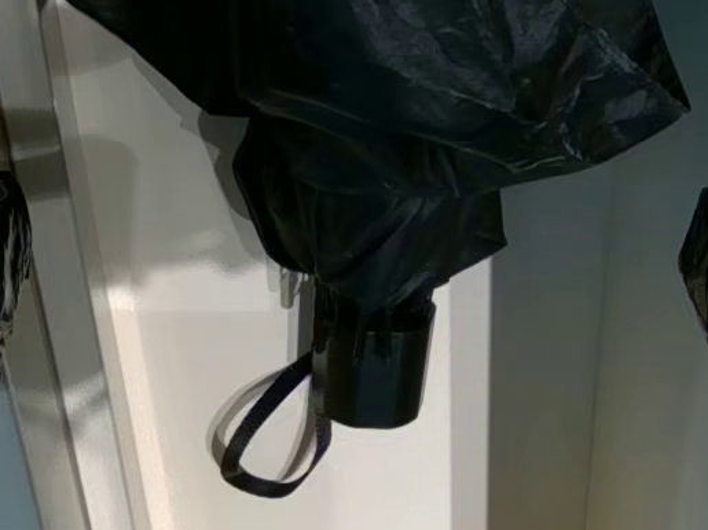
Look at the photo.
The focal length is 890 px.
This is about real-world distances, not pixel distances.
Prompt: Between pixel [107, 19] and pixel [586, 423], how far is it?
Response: 23.5 cm

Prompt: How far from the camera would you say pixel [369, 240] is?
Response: The camera is 23.5 cm from pixel [369, 240].

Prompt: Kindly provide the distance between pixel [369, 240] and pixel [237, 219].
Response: roughly 6.3 cm

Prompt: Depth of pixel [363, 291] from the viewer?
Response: Maybe 24.6 cm.

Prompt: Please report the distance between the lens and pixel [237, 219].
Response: 28.2 cm, roughly.

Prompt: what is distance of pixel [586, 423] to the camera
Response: It's 35.2 cm away.

